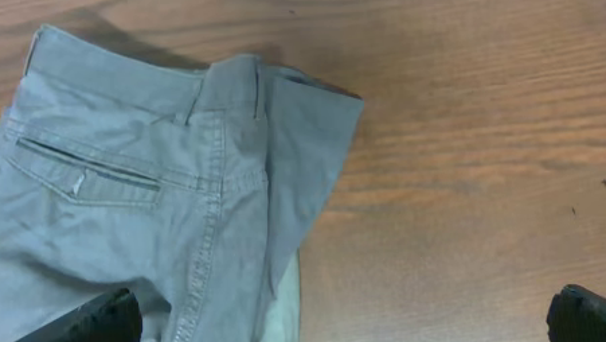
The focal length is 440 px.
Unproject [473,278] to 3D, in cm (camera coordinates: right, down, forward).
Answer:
(14.4, 9.0, 35.9)

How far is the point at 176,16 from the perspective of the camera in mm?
462

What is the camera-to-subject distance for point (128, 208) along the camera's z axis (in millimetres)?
333

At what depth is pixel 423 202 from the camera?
0.379 m

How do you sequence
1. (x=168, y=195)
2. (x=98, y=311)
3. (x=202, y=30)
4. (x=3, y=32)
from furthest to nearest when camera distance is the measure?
1. (x=3, y=32)
2. (x=202, y=30)
3. (x=168, y=195)
4. (x=98, y=311)

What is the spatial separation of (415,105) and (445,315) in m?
0.186

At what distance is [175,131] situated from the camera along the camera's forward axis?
0.350 meters

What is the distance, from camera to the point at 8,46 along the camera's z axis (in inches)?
19.24

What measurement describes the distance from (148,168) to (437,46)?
28.0cm

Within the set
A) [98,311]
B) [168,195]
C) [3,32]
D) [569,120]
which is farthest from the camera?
[3,32]

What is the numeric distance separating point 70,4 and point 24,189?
238mm

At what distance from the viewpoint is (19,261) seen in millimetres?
329

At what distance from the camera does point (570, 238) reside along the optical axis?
351 millimetres

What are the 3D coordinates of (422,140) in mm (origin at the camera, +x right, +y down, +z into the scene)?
(110, -28, 390)

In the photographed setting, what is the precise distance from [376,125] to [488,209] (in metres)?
0.124

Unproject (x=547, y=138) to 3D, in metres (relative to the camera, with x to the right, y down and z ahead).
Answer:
(0.220, -0.029, 0.371)

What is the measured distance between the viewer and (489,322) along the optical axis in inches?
13.76

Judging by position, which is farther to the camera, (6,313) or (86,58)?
(86,58)

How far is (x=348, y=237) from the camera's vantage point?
0.384 m

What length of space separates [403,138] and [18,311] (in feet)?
1.055

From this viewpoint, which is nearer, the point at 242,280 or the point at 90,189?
the point at 242,280

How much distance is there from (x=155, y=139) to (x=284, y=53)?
15.6 centimetres

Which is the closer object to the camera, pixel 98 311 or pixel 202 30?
pixel 98 311
